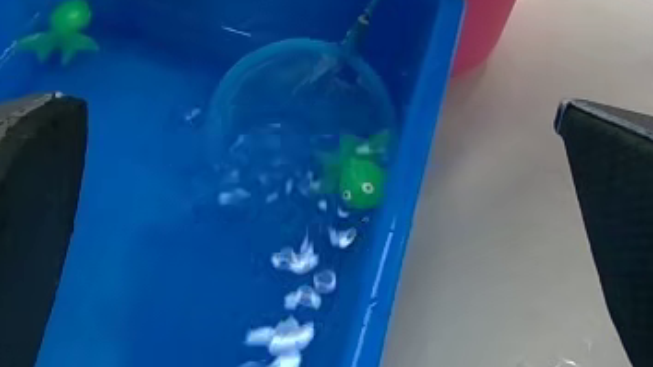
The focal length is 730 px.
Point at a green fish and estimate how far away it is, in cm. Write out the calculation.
Pixel: (353, 168)
Opposite edges: (356, 137), (356, 209)
Size in the image = 209 − 137 = 72 px
Actual size ≈ 3.0 cm
Distance = focal length × actual size / size in the image = 730 × 3.0 / 72 = 30.4 cm
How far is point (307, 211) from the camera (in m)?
0.281
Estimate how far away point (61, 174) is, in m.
0.086
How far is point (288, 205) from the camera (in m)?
0.282
